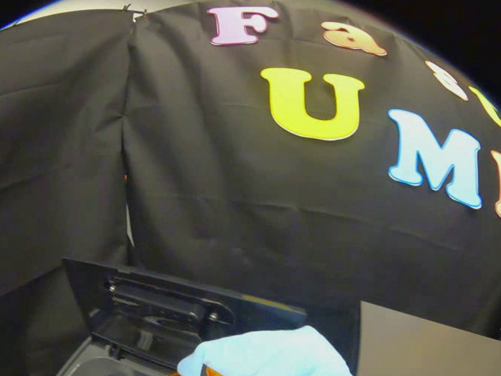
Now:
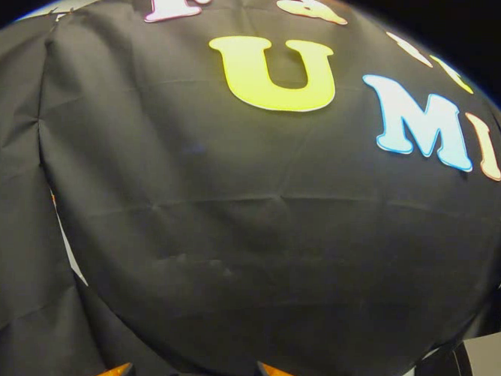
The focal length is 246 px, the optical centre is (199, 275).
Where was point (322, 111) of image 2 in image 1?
[344, 141]
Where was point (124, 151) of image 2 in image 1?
[187, 154]
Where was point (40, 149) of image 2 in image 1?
[123, 139]
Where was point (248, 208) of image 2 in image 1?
[271, 211]
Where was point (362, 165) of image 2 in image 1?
[371, 191]
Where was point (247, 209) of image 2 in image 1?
[271, 212]
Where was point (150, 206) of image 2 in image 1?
[198, 197]
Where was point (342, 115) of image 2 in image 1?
[362, 145]
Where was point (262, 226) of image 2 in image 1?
[279, 227]
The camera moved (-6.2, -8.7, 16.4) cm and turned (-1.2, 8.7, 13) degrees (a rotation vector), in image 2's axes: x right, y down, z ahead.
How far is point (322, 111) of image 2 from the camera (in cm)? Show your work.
Same point in image 1: (344, 141)
Lens distortion: too large to triangulate
Estimated depth ≈ 39.7 cm
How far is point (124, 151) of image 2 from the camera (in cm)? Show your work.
Same point in image 1: (187, 154)
Lens distortion: too large to triangulate
Estimated depth ≈ 48.2 cm
